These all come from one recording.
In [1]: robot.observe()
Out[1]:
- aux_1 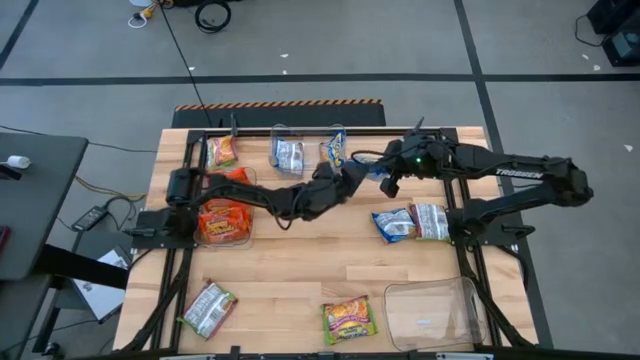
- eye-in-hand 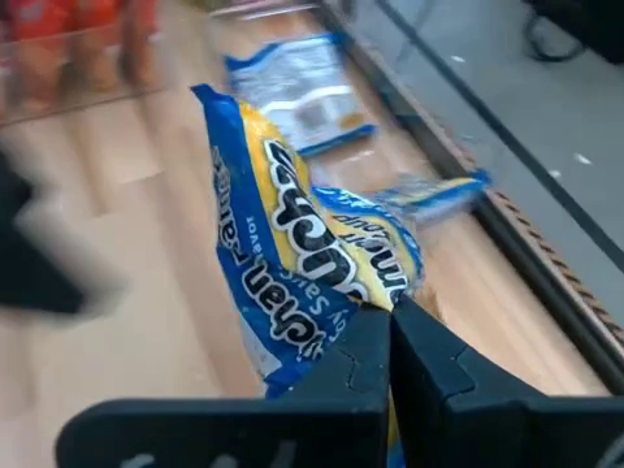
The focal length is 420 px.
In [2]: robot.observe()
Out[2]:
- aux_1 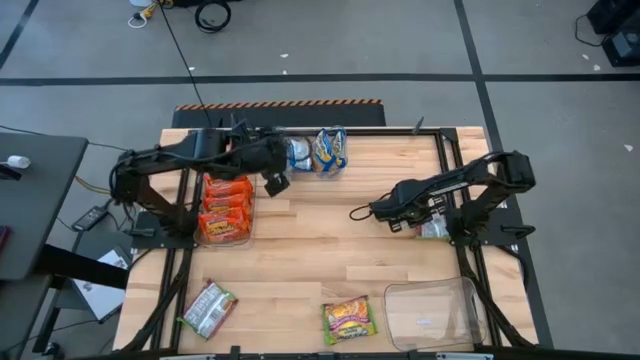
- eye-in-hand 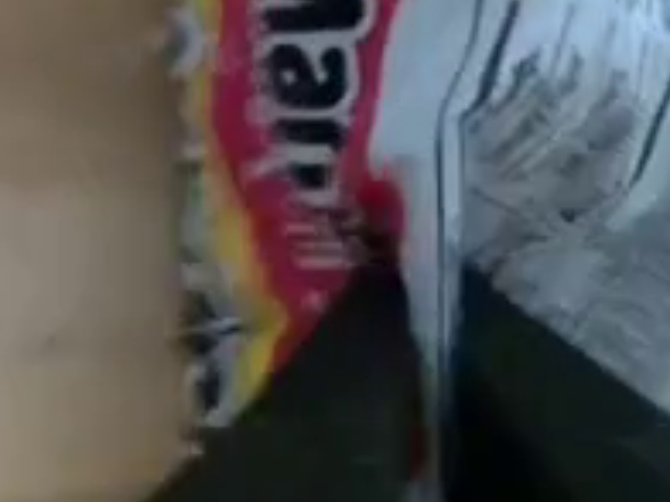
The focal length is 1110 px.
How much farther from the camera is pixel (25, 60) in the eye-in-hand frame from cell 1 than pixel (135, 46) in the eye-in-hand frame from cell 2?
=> 283 mm
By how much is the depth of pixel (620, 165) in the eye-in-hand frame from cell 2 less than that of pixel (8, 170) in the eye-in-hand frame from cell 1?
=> 38 mm
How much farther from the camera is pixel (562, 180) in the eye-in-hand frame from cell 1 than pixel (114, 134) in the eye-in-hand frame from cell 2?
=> 1424 mm
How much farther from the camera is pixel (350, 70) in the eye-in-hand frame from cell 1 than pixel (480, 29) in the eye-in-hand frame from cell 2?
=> 419 mm
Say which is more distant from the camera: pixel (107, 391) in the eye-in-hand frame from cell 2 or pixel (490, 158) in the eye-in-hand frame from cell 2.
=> pixel (107, 391) in the eye-in-hand frame from cell 2
